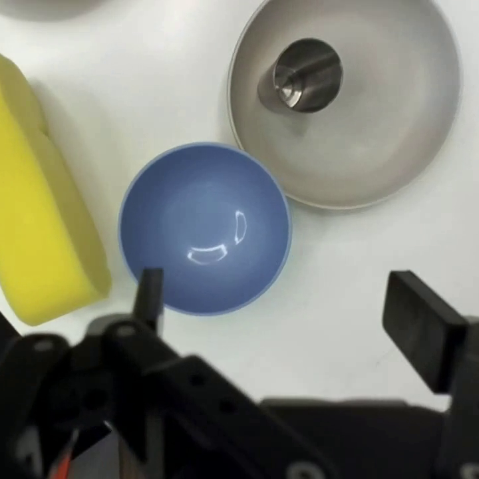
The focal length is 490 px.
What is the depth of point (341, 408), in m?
0.10
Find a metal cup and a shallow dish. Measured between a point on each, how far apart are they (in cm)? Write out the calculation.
Metal cup: at (311, 74), depth ~ 40.6 cm
Shallow dish: at (378, 133), depth ~ 50.3 cm
Difference in the image plane ~ 9.7 cm
Depth difference = 50.3 - 40.6 = 9.7 cm
Total distance = sqrt(difference in the image plane**2 + depth difference**2) = sqrt(9.7**2 + 9.7**2) = 13.7 cm
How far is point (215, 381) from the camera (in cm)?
9.4
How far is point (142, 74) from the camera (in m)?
0.48
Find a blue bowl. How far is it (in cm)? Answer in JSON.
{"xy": [205, 220], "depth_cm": 48.7}
